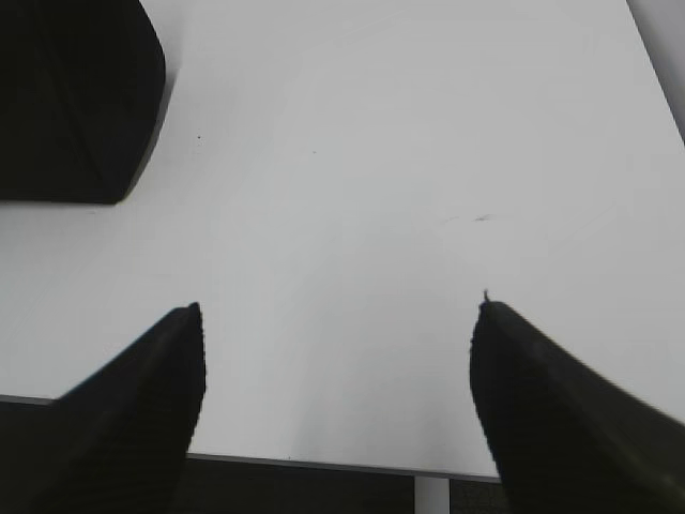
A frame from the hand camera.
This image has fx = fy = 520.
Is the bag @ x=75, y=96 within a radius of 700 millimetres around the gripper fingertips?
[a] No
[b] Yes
b

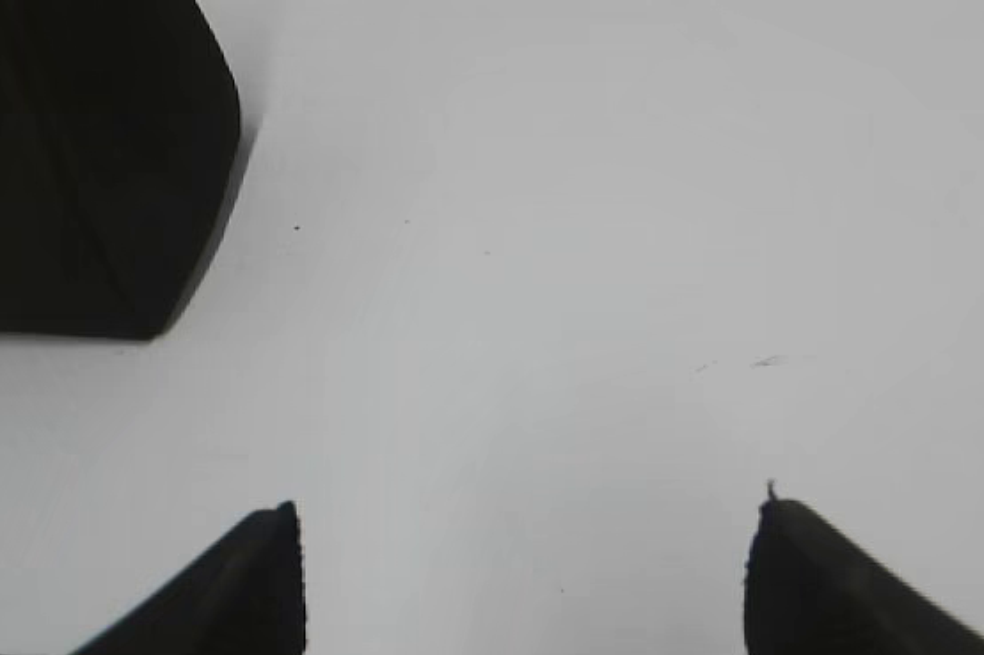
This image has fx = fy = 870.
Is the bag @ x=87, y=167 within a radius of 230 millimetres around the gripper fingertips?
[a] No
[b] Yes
a

